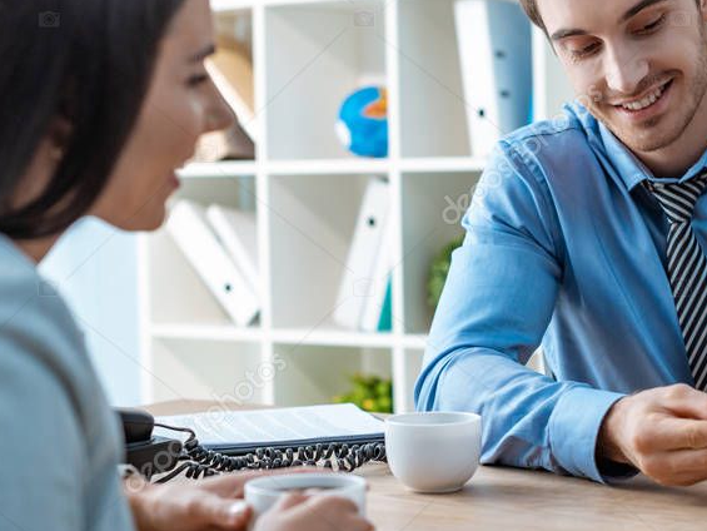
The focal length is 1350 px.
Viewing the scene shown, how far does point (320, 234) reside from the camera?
3.37 m

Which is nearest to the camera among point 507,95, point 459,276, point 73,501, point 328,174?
point 73,501

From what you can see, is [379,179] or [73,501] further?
[379,179]

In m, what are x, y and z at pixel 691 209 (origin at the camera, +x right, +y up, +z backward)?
(0.42, 0.07, -1.67)

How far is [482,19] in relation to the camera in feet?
9.32

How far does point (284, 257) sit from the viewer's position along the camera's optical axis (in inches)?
129

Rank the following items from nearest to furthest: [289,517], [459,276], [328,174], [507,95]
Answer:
[289,517], [459,276], [507,95], [328,174]

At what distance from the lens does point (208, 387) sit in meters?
3.57

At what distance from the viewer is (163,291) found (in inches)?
138

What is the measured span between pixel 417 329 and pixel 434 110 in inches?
20.1

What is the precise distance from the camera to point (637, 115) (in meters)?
1.67

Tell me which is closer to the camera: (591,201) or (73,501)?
(73,501)

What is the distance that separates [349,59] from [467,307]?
191 cm

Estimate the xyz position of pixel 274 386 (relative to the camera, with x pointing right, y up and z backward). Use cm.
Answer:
(-19, -30, -336)

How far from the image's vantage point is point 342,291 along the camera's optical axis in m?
3.35

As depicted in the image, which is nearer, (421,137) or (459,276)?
(459,276)

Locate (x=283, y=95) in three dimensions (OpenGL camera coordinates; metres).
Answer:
(-0.17, 0.41, -3.27)

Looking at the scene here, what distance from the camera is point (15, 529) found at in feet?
2.58

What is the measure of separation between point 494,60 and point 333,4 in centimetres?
53

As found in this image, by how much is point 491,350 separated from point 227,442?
0.33m

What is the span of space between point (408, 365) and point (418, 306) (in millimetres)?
138

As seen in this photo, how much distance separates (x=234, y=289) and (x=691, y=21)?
74.6 inches

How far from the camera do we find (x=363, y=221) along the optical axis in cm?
319
